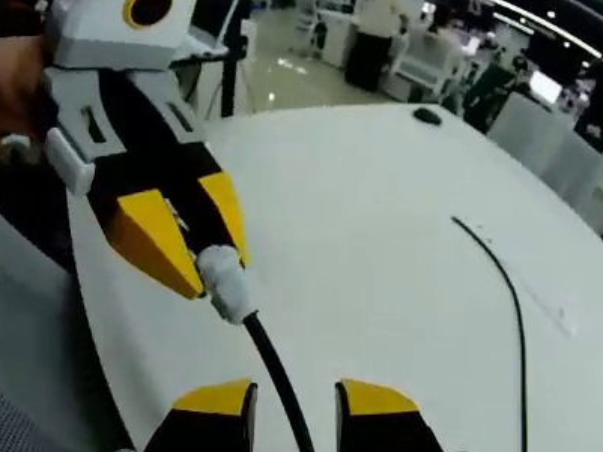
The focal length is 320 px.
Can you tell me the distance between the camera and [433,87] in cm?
257.2

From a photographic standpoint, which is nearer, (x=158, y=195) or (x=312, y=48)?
(x=158, y=195)

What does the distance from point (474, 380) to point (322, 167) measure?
1.360 feet

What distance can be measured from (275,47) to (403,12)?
78.00 inches

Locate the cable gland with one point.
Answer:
(223, 283)

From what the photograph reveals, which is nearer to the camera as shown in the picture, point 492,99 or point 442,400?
point 442,400

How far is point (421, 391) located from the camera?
288 millimetres

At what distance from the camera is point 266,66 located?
3.37m

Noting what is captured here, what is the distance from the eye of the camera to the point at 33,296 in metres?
0.23

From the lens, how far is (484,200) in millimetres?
618

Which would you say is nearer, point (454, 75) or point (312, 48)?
point (454, 75)

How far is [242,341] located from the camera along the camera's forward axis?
0.29 m

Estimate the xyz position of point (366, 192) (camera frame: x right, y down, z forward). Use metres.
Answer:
(0.109, -0.055, 0.526)

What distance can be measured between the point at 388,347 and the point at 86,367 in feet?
1.03

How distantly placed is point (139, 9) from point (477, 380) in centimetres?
44.5

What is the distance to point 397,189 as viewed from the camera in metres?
0.56

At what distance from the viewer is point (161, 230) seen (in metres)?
0.11

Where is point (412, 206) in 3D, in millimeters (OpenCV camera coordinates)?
(193, -34, 528)
